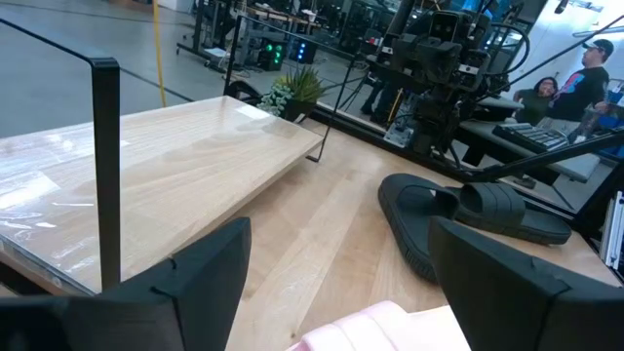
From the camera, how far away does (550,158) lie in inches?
25.65

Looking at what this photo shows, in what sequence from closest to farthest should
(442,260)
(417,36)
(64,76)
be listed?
(442,260), (417,36), (64,76)

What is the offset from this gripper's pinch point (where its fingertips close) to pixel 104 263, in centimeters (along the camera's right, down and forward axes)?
(-11.9, 2.5, 5.2)

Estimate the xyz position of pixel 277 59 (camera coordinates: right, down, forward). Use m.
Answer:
(-0.572, -1.811, 4.831)

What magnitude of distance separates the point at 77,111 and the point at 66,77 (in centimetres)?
65.1

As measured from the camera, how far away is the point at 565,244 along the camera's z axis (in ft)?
1.864

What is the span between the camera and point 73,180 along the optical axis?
253mm

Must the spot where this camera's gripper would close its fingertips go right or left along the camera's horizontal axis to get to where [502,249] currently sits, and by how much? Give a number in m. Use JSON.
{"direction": "right", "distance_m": 0.038}

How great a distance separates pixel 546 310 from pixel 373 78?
22.36 inches

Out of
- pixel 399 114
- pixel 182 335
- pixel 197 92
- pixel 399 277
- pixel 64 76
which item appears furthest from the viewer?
pixel 197 92

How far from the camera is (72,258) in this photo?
0.623ft

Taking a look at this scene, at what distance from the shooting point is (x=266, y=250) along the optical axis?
0.315 m

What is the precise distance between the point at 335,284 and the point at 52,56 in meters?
3.606

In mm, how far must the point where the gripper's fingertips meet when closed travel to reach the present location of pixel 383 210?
361

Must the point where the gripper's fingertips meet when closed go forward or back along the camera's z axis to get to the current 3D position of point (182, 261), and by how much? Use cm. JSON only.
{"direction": "back", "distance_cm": 3.8}

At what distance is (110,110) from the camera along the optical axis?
12.6cm

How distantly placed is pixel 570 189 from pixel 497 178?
0.827 ft

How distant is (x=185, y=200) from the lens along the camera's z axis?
27.8cm

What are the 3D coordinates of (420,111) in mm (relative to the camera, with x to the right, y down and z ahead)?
(230, -144, 684)

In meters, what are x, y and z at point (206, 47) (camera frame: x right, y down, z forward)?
(-1.568, -1.891, 4.539)

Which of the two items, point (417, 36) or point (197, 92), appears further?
point (197, 92)

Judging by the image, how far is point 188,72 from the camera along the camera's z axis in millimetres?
3740

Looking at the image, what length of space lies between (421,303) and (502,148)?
0.791 m

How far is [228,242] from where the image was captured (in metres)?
0.085

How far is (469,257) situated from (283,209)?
0.313 m

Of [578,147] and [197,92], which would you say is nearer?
[578,147]

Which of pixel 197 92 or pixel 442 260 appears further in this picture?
pixel 197 92
